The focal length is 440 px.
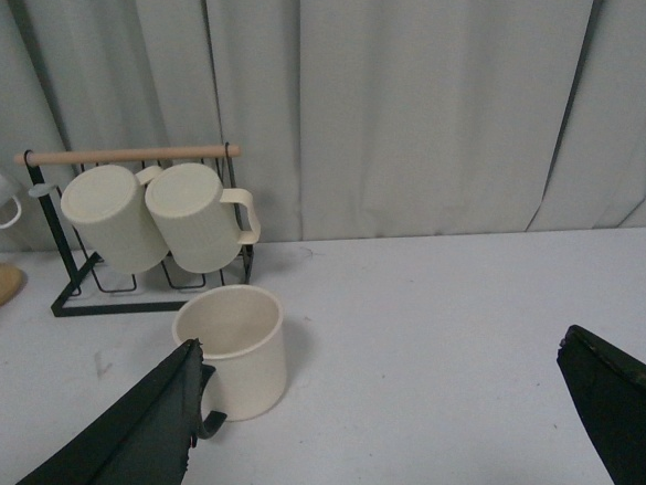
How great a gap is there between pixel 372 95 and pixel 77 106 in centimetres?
35.6

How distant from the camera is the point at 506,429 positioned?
37.3 centimetres

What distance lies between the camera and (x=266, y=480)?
1.118 ft

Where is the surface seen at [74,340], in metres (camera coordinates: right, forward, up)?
(-0.272, 0.481, -0.108)

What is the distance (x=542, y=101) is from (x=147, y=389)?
571 millimetres

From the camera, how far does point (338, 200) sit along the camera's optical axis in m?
0.61

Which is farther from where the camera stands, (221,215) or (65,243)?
(65,243)

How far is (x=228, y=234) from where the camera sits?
1.543ft

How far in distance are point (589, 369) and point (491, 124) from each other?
0.51m

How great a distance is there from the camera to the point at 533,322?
19.38 inches

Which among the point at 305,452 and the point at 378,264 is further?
the point at 378,264

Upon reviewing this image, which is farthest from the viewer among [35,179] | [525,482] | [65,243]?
[65,243]

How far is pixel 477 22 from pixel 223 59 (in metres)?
0.28

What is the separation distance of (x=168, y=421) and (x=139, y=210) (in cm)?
39.9

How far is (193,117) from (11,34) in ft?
0.68

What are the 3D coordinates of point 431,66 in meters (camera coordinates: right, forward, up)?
(0.125, 0.505, 0.203)

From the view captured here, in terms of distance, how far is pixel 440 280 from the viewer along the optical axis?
0.56m

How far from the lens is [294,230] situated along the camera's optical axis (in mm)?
640

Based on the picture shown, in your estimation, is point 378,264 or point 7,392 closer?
point 7,392

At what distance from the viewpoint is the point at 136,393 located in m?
0.08

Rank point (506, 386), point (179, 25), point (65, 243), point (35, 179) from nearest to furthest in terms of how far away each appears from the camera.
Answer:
point (506, 386), point (179, 25), point (35, 179), point (65, 243)

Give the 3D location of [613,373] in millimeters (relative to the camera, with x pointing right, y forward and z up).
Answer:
(54, 81, -25)

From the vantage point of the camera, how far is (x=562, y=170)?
0.59 m
